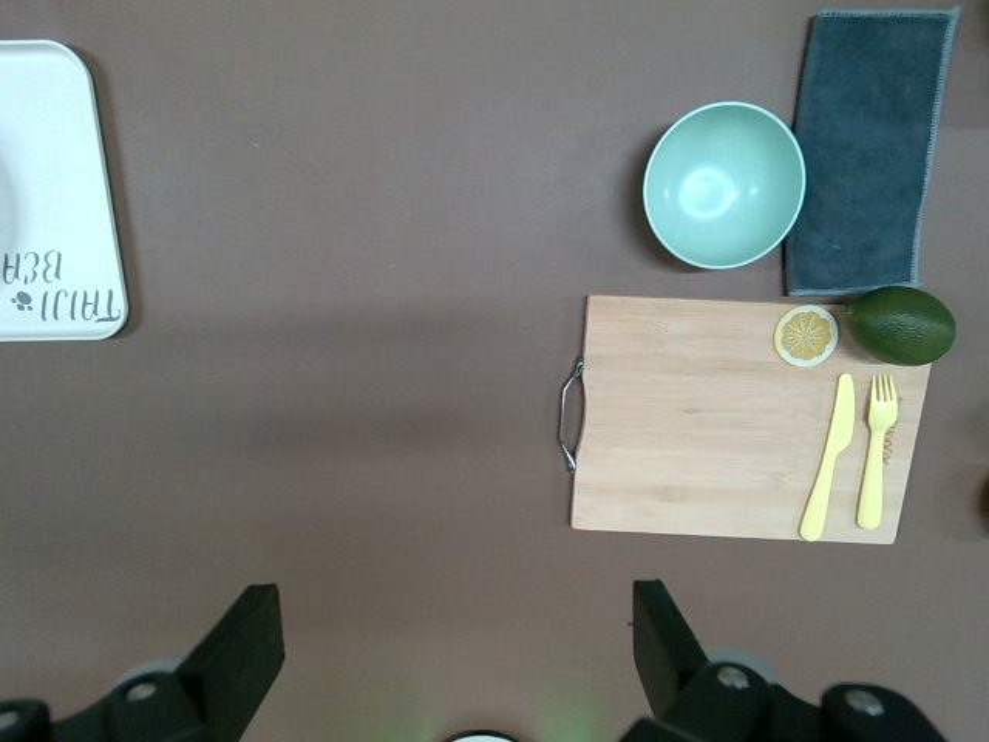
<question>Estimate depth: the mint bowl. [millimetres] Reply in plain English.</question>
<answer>Close to 531 mm.</answer>
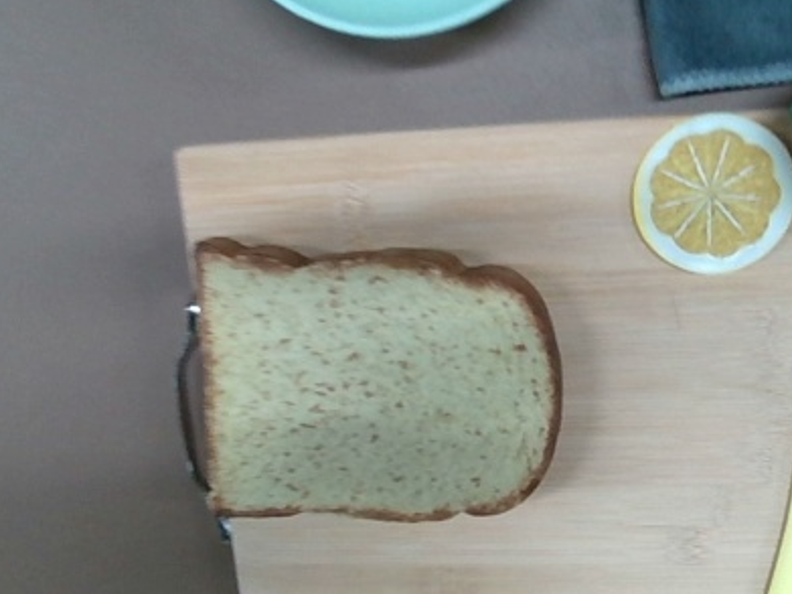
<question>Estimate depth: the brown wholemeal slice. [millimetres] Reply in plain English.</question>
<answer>Close to 311 mm.</answer>
